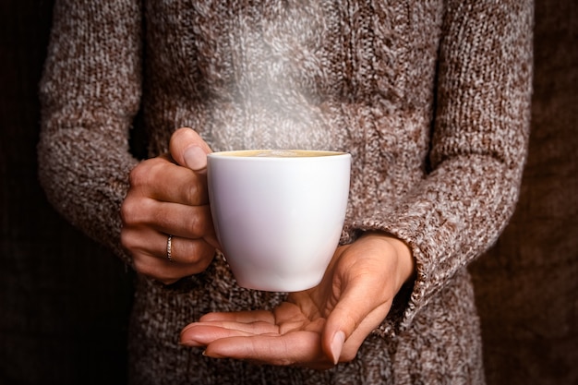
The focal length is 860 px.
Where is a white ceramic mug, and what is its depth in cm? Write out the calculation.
Location: (279, 214)
Edges: (277, 150), (279, 290)
Size in pixels = √((279 − 277)² + (290 − 150)²) = 140 px
Physical size ≈ 8.6 cm
Distance from the camera = focal length × physical size ÷ size in pixels = 860 × 8.6 ÷ 140 = 52.8 cm
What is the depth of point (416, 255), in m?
0.585
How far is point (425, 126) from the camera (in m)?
0.738
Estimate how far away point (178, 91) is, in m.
0.722
